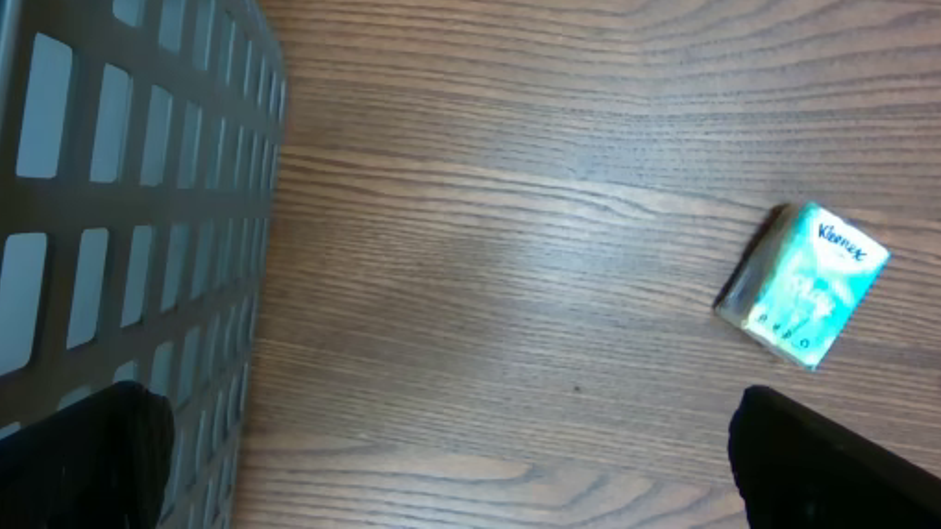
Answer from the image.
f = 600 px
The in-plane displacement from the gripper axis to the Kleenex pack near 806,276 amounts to 18.6 centimeters right and 9.9 centimeters down.
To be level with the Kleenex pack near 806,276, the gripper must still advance 18.6 centimeters.
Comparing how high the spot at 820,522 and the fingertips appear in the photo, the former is lower.
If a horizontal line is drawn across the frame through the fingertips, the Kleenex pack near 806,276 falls above it.
